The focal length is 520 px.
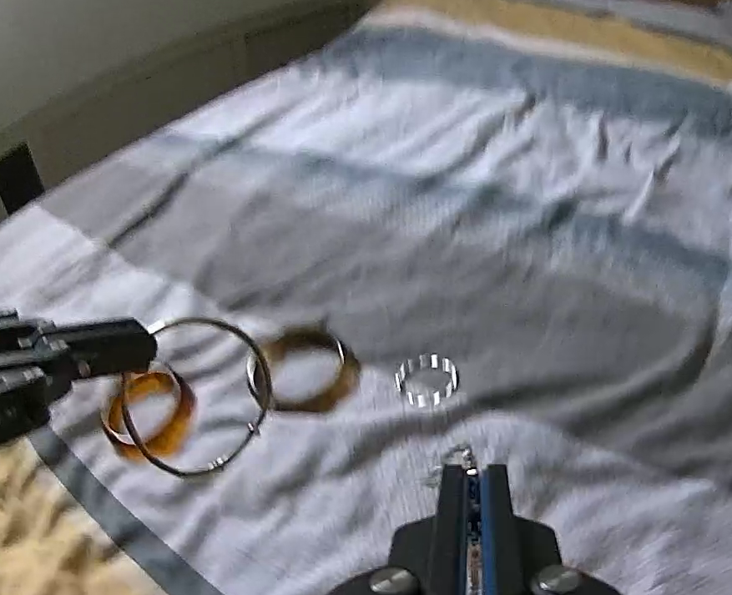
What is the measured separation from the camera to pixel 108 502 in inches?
11.77

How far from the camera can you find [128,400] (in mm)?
365

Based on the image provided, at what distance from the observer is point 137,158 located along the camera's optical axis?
78.4cm

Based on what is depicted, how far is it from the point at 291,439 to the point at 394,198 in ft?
0.977

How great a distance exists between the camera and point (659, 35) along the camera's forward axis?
3.129ft

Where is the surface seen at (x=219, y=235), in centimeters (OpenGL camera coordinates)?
(-15.5, 6.6, -52.3)

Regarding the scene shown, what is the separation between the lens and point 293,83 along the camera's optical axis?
3.129 ft

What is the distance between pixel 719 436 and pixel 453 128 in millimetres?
534

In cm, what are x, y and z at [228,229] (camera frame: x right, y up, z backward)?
(-14.8, 7.2, -53.0)

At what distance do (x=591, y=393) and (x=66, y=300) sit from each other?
1.687 ft

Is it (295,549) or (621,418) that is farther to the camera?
(621,418)

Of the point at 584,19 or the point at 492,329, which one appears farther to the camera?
the point at 584,19

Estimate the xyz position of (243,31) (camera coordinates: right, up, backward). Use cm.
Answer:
(-46.1, 91.0, -156.7)

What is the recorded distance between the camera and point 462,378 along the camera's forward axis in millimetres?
328

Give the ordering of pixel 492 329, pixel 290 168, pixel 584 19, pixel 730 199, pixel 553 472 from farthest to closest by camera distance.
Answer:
pixel 584 19, pixel 290 168, pixel 730 199, pixel 492 329, pixel 553 472

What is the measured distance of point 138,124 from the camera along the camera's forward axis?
1.408m

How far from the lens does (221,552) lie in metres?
0.261

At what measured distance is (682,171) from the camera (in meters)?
0.522

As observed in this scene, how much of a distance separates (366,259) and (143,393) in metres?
0.219

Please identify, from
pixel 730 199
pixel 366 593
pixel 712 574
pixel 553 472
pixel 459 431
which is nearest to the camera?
pixel 366 593

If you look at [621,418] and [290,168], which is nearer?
[621,418]

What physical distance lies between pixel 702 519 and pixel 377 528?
0.596ft

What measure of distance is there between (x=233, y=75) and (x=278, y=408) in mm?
1581
